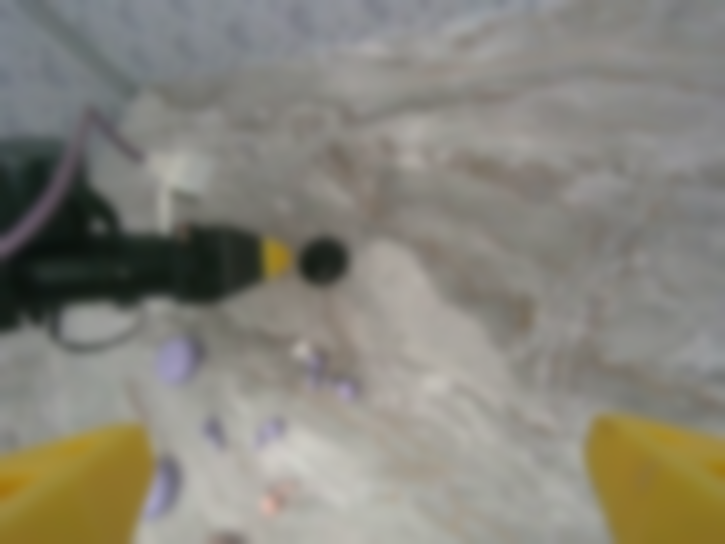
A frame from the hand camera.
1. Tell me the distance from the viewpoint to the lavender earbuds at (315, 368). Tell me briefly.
It's about 38.9 centimeters away.
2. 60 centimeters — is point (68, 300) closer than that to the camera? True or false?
True.
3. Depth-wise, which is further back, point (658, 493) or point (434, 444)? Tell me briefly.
Farther: point (434, 444)
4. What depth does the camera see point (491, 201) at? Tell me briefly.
It's 39.9 centimeters away.
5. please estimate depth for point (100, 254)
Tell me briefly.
Approximately 32.0 centimeters.
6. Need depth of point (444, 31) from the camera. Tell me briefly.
Maybe 52.5 centimeters.
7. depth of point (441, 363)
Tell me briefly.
Estimated at 35.4 centimeters.
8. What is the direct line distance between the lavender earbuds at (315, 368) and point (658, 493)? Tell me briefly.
Just about 33.3 centimeters.
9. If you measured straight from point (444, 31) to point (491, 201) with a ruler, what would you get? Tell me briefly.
About 25.7 centimeters.
